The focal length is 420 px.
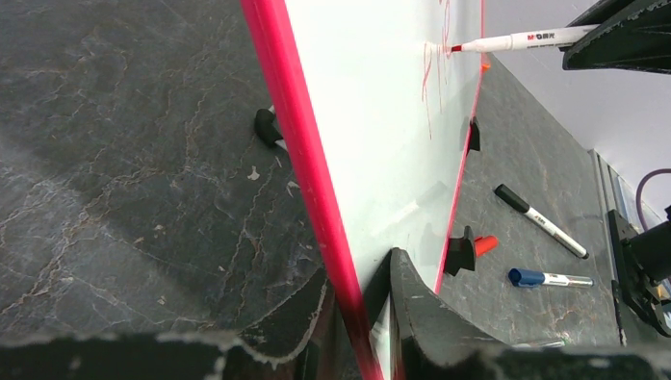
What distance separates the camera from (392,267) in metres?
0.122

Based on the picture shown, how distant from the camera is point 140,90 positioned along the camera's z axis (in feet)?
0.762

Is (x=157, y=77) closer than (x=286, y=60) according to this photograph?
No

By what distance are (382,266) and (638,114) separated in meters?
0.782

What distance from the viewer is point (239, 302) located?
193 mm

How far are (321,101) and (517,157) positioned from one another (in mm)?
474

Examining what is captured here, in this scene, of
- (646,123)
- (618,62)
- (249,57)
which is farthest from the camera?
(646,123)

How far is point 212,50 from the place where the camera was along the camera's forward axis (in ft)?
0.936

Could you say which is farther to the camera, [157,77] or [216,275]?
[157,77]

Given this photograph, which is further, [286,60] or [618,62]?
[618,62]

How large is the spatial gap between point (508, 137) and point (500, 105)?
74mm

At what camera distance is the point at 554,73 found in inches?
27.93

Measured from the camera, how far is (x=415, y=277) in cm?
11.4

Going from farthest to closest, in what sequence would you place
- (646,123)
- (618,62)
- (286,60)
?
(646,123)
(618,62)
(286,60)

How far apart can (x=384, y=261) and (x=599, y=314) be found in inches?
14.52

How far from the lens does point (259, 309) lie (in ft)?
0.644

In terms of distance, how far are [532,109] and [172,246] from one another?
0.634 m

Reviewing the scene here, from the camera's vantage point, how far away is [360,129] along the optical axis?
0.108 metres

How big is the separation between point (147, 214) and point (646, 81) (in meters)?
0.793

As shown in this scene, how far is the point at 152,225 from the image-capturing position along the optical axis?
19.2cm

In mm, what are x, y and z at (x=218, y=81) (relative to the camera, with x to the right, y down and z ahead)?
(-73, -68, 271)

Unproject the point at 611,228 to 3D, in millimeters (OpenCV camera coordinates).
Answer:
(389, 54, 552)

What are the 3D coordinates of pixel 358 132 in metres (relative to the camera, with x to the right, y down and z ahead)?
(0.006, -0.014, 0.106)
